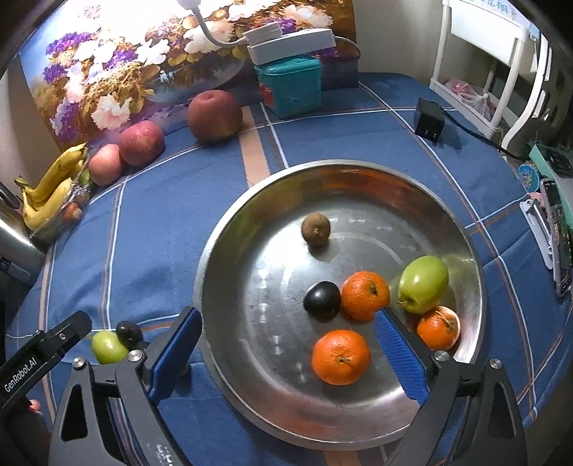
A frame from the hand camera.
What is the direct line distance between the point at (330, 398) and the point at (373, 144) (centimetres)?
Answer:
about 27.9 cm
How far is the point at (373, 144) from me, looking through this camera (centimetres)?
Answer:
about 25.3 cm
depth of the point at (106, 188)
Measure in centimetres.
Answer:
about 28.2 cm
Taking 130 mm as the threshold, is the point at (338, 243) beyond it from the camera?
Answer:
yes
